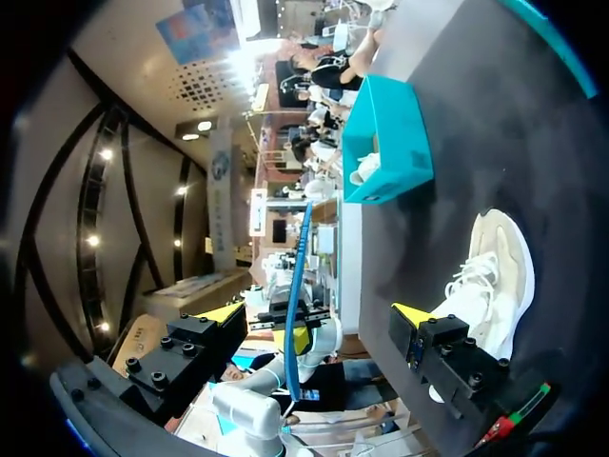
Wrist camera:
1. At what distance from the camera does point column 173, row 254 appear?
Approximately 5817 millimetres.
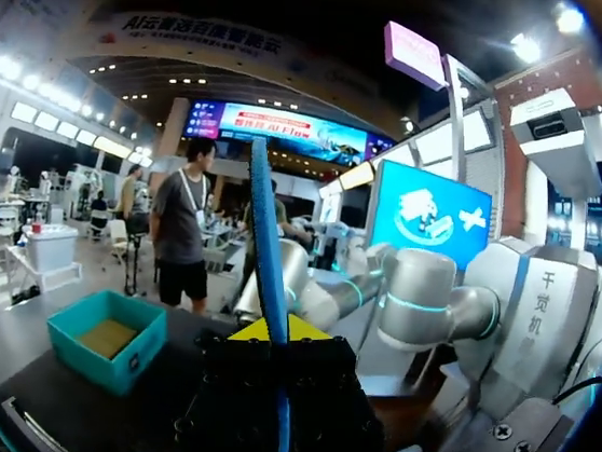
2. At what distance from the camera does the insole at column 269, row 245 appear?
Approximately 86 millimetres.
